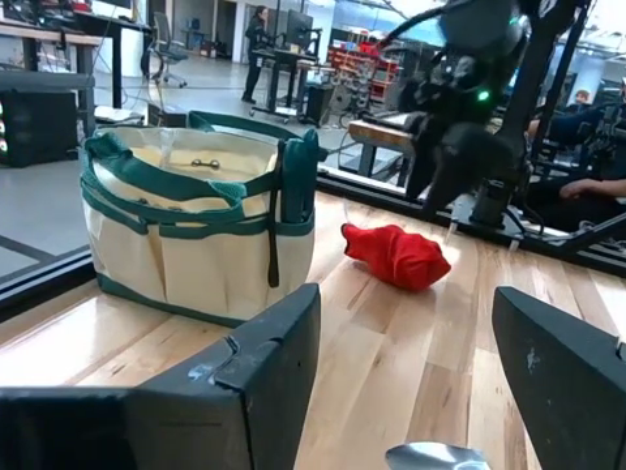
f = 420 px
Prompt: Is the fingertip distance to the bag at column 201, row 243 shorter than 18 centimetres? Write 1 for yes and 0 for no.
Response: 0

